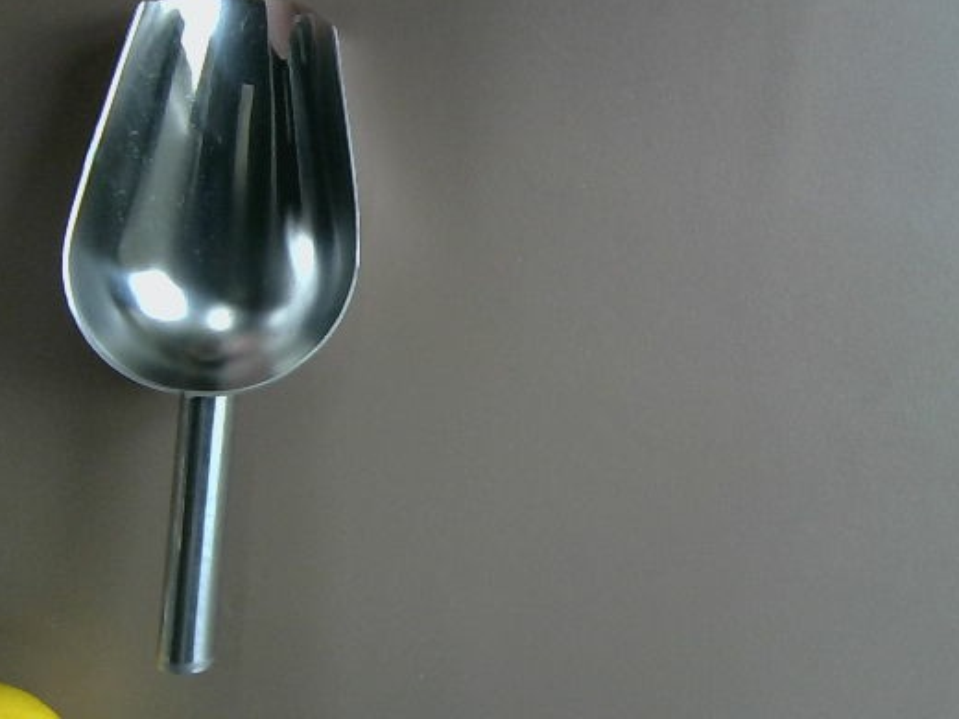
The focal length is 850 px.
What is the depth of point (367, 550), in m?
0.348
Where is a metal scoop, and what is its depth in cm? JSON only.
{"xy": [211, 257], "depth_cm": 31.2}
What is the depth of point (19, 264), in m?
0.323
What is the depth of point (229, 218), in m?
0.313
